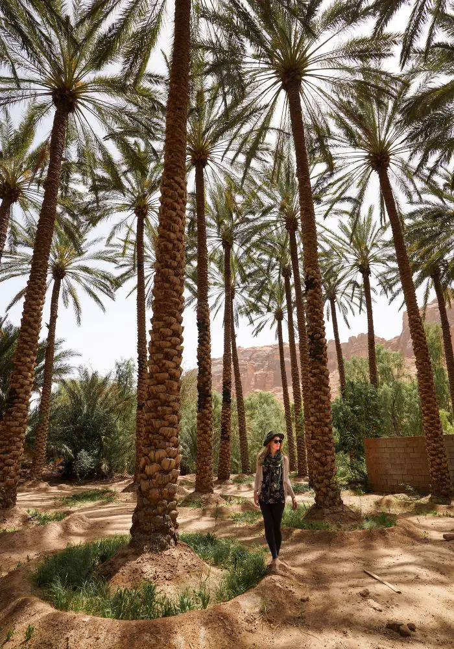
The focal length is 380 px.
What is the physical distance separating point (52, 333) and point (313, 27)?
17530mm

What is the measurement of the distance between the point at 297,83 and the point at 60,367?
21302 mm

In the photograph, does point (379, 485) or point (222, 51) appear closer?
point (222, 51)

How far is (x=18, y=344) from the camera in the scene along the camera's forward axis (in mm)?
9867

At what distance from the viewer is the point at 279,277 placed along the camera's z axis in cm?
2405

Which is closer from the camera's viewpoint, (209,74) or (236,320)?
(209,74)

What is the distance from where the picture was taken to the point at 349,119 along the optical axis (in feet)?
41.7

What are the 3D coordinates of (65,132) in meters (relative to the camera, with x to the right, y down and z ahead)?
(-4.92, -5.83, 11.64)

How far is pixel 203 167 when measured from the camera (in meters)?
14.5

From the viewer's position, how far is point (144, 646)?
3.10 metres

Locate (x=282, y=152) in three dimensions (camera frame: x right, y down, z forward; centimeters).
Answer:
(212, -655, 1461)

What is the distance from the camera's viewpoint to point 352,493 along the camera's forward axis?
13.4m

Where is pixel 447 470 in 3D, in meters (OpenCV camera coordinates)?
(6.47, 4.28, 11.24)

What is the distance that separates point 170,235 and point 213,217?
44.2 feet

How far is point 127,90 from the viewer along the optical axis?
38.6ft

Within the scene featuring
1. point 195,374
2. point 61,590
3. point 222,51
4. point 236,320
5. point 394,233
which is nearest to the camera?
point 61,590

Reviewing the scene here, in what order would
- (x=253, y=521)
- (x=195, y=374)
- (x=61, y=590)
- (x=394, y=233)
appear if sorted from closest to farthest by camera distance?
(x=61, y=590), (x=253, y=521), (x=394, y=233), (x=195, y=374)

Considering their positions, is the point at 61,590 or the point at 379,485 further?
the point at 379,485

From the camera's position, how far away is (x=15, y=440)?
9.25 m

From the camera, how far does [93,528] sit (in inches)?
324

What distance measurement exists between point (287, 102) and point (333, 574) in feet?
41.8

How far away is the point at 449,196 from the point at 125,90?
14060 mm

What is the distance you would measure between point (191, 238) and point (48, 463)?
1654 centimetres
